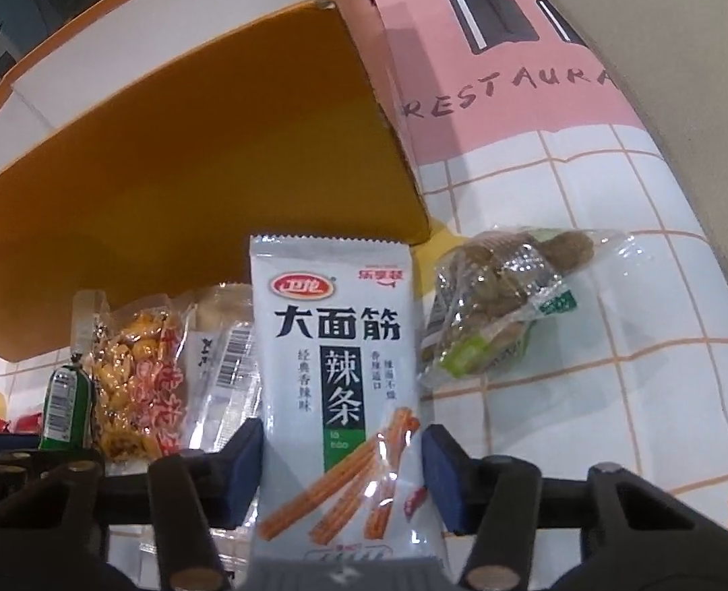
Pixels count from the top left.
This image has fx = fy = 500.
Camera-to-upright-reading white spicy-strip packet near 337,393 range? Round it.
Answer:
0.14 m
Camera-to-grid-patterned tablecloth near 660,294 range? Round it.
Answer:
0.16 m
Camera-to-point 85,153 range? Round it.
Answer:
0.16 m
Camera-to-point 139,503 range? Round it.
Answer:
0.08 m
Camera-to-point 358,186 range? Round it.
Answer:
0.18 m
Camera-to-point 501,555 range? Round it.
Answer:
0.06 m
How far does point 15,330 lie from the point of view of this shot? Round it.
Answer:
0.25 m
